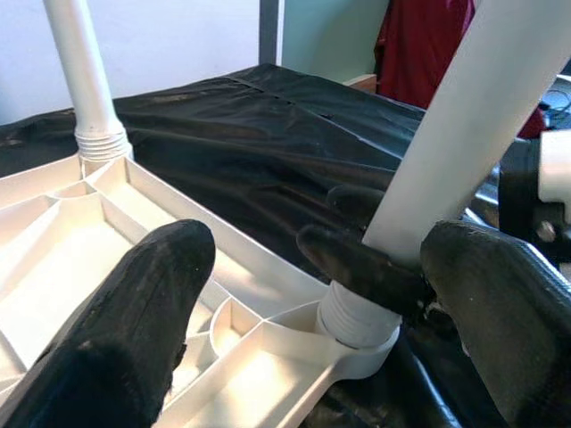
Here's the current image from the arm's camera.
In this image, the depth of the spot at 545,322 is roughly 6.0 centimetres.
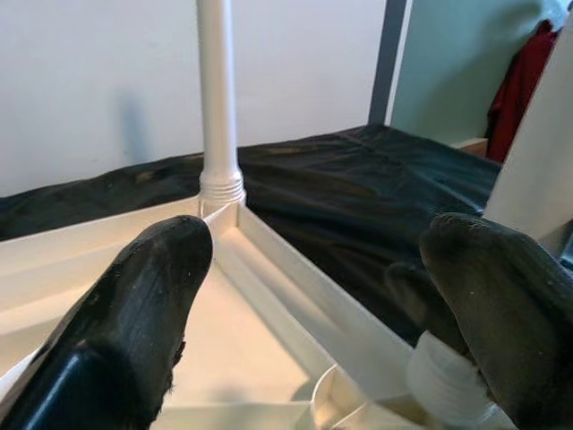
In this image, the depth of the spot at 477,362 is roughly 8.2 centimetres.
